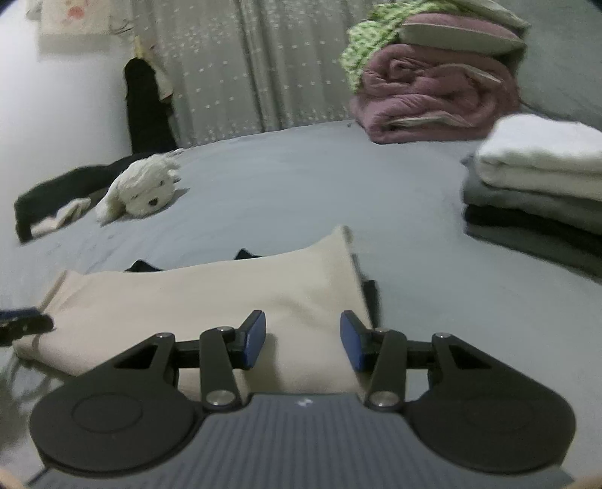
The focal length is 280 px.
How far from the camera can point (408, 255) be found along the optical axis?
0.251 metres

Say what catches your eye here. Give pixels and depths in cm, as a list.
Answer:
- grey bed sheet (282, 196): 44.1 cm
- white plush dog (139, 192): 48.5 cm
- cream garment (211, 297): 18.2 cm

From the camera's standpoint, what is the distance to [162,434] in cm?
4.1

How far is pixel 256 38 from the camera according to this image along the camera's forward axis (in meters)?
1.695

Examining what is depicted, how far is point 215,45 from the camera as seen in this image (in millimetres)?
1764

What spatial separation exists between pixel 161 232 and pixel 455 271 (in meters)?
0.404

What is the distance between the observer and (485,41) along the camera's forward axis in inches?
19.15

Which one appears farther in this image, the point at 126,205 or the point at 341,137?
the point at 341,137

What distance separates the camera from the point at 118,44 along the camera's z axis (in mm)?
1598

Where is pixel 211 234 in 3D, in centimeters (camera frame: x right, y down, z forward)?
(-12.4, -2.0, 36.3)

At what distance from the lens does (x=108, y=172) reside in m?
0.792

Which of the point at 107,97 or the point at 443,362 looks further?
the point at 107,97

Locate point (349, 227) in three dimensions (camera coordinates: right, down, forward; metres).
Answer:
(0.052, -0.025, 0.316)

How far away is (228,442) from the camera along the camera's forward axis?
0.138 feet

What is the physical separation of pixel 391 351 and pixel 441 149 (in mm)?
628

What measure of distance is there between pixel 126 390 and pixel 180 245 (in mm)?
324

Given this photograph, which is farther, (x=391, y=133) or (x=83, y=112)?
(x=83, y=112)

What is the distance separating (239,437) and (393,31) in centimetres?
89.0
